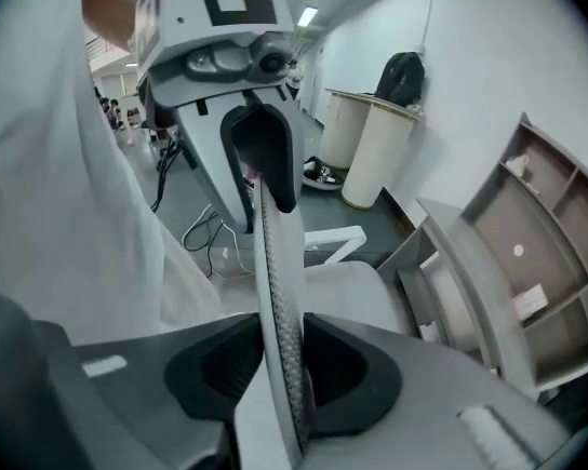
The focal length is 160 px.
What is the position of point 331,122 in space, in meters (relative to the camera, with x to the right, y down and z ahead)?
(0.380, -1.104, 1.410)

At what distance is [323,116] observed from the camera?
9.706 feet

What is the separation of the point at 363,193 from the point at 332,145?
725 millimetres

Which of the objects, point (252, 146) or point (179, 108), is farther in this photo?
point (252, 146)

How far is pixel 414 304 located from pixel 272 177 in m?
1.052

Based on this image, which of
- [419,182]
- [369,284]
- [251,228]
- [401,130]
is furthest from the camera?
[419,182]

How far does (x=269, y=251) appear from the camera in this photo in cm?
11.2

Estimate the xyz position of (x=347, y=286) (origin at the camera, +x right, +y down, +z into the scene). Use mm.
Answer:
(214, 206, 624)

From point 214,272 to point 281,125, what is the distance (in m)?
1.037

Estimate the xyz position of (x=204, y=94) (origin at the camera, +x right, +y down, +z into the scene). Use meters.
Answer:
(-0.049, -0.079, 0.066)

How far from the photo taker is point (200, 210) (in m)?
0.958

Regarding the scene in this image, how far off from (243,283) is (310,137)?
243.5 cm

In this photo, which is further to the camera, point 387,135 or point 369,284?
point 387,135

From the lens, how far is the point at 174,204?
3.162 feet

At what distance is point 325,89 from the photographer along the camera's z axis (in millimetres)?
1219

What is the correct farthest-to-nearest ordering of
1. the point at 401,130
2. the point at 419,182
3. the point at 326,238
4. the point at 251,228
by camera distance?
the point at 419,182 > the point at 401,130 > the point at 326,238 > the point at 251,228

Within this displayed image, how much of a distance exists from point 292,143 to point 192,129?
0.239 ft

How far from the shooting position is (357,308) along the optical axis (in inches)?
22.34

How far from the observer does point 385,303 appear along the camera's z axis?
58.9 cm

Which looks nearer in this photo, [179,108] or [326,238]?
[179,108]

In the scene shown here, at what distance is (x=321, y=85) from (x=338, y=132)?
2856 millimetres

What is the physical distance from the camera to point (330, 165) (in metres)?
1.679

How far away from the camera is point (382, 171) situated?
39.72 inches
